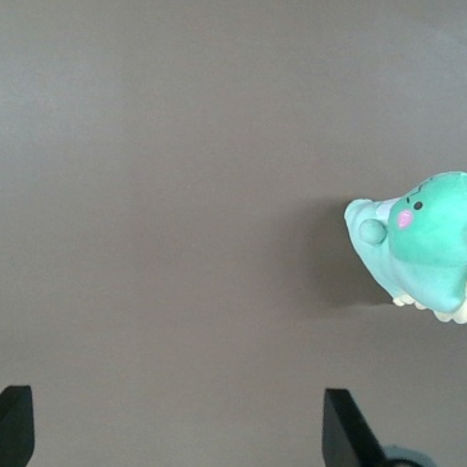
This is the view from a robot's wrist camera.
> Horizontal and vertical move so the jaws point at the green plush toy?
Right: 0.199 metres, up: 0.011 metres.
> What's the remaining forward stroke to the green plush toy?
0.250 metres.
